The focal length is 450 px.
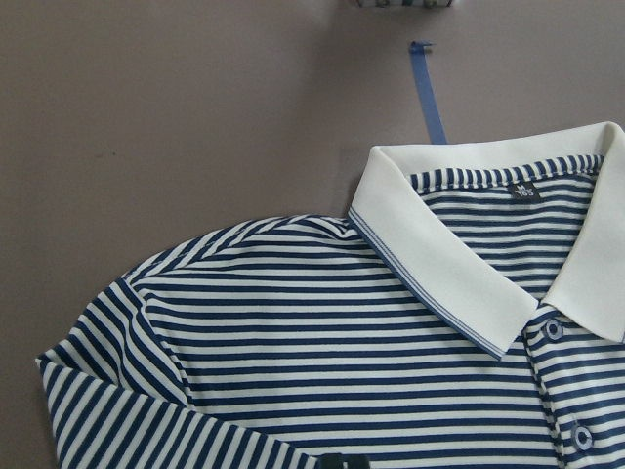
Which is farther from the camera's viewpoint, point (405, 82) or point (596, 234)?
point (405, 82)

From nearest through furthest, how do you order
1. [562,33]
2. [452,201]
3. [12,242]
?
1. [12,242]
2. [452,201]
3. [562,33]

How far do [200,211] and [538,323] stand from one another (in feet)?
0.585

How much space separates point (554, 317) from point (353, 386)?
11.0 centimetres

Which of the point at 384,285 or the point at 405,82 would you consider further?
the point at 405,82

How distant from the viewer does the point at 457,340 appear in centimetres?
22.1

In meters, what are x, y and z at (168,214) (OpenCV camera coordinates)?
(-0.072, -0.011, 0.227)

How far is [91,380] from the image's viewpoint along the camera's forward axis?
0.189 m

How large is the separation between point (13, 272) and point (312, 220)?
140 millimetres

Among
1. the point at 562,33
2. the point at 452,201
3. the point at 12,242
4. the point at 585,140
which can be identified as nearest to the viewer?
the point at 12,242

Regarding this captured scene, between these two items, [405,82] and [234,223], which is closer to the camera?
[234,223]

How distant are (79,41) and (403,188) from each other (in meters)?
0.198

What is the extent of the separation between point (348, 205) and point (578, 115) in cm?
17.1

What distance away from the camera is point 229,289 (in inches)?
8.45

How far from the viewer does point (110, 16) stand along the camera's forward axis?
264 mm

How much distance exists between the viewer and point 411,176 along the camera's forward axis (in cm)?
24.4

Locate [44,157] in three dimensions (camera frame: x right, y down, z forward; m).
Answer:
(-0.134, -0.040, 0.227)

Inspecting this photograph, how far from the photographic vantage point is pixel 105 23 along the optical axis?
26.1 cm

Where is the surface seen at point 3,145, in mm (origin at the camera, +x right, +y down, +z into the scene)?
(-155, -46, 226)

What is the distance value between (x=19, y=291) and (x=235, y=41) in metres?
0.178

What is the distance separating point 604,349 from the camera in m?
0.231

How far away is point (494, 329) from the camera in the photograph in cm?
21.9

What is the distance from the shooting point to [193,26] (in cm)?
27.0
